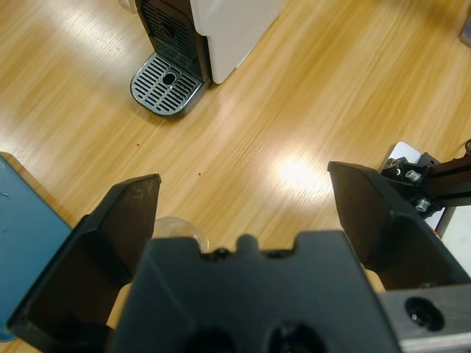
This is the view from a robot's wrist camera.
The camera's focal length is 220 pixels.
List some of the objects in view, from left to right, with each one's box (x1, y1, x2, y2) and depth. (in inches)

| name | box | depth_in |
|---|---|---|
| blue tray | [0, 156, 71, 342] | 11.3 |
| coffee machine | [119, 0, 283, 116] | 9.5 |

